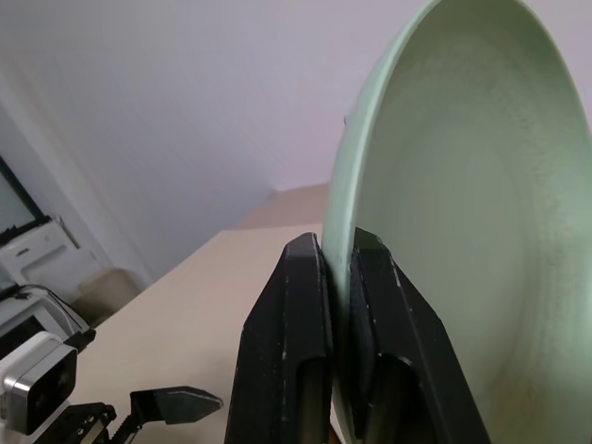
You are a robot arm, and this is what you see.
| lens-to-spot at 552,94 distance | 16.7cm |
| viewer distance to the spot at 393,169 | 12.0cm |
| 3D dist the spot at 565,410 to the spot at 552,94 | 13.8cm |
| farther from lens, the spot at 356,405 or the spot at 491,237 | The spot at 491,237 |
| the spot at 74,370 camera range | 24.8cm |
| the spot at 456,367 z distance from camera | 6.1cm |
